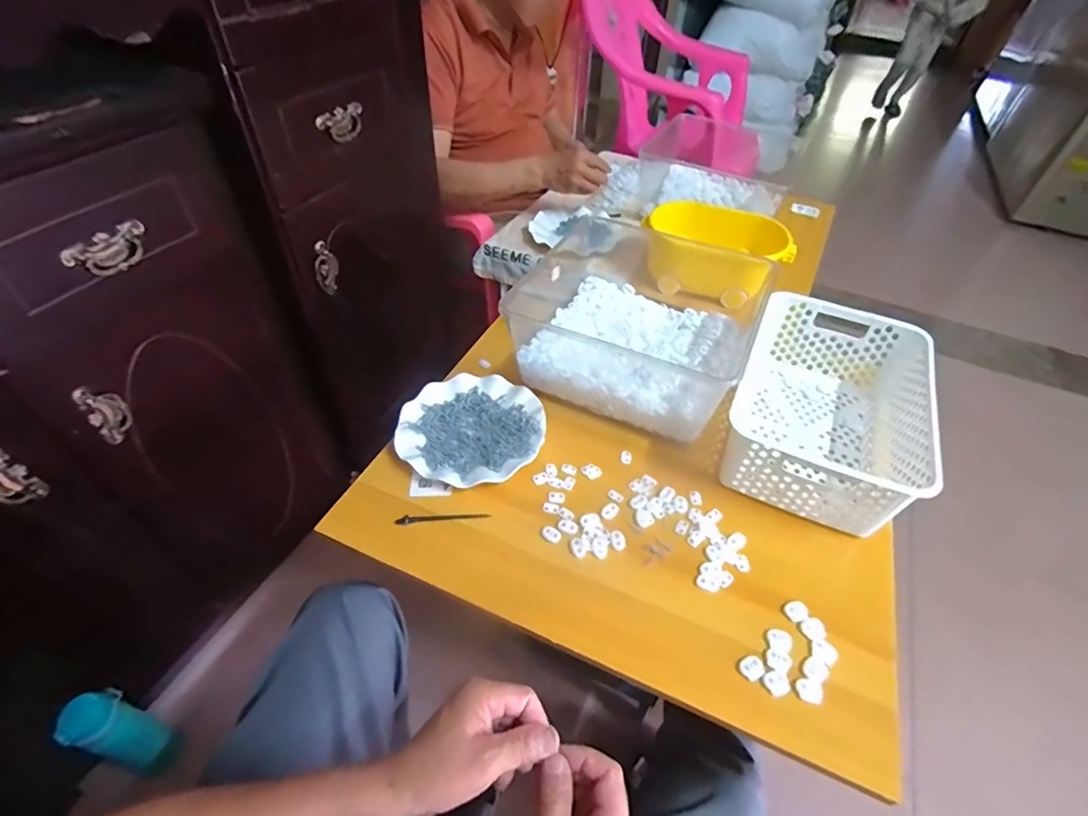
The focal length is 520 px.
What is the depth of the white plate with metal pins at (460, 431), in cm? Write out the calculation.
Edges: (394, 432), (546, 432)
Physical size: about 19.7 cm
Size in pixels = 546 - 394 = 152 px
Depth = focal length * physical size / size in pixels = 520 * 19.7 / 152 = 67.4 cm
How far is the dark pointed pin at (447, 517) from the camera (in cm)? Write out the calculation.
Edges: (395, 519), (489, 517)
Physical size: about 10.6 cm
Size in pixels = sqrt((489 - 395)^2 + (519 - 517)^2) = 94 px
Depth = focal length * physical size / size in pixels = 520 * 10.6 / 94 = 58.6 cm
